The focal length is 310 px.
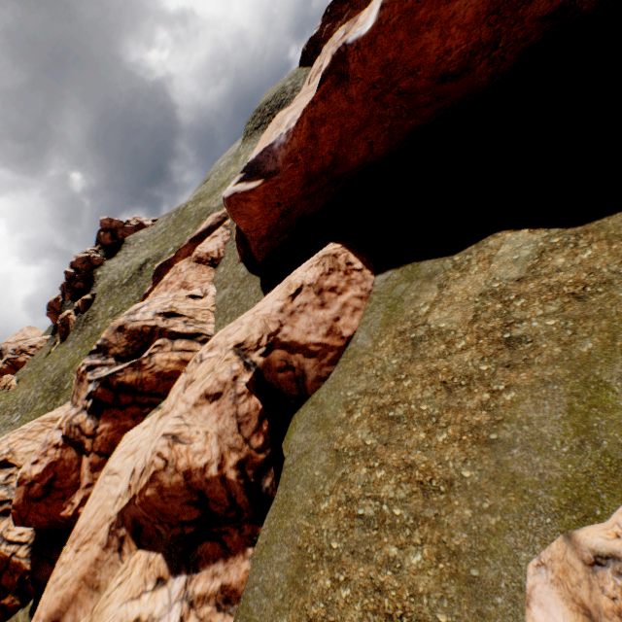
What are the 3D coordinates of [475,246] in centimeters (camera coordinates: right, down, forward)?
(627, -246, 1184)

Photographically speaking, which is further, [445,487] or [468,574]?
[445,487]

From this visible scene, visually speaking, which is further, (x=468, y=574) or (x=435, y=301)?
(x=435, y=301)

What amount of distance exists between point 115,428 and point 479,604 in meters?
20.3

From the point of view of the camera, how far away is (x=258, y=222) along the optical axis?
2269cm

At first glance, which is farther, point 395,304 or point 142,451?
point 142,451

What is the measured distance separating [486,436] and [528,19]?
17.8 m

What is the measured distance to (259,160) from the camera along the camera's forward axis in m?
20.3

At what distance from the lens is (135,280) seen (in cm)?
5191

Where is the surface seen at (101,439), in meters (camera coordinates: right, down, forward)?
(-12.82, 7.88, 19.03)

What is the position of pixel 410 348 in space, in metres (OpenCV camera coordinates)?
(3.63, 1.36, 11.34)

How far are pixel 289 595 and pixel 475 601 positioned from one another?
515 centimetres

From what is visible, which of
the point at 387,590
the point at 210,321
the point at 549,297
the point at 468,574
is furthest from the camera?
the point at 210,321

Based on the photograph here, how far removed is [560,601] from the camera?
17.9ft

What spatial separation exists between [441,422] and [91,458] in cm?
2031

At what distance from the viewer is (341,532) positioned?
9094 mm

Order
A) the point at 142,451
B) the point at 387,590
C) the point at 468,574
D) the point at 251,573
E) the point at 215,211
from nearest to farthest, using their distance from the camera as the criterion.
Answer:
the point at 468,574 < the point at 387,590 < the point at 251,573 < the point at 142,451 < the point at 215,211

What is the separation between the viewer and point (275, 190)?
20.5 meters

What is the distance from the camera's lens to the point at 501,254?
10.9 m

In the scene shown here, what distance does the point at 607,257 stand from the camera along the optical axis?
338 inches

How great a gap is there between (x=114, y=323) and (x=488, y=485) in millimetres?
25144

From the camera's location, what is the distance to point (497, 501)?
729 centimetres

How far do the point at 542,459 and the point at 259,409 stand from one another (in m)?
9.05
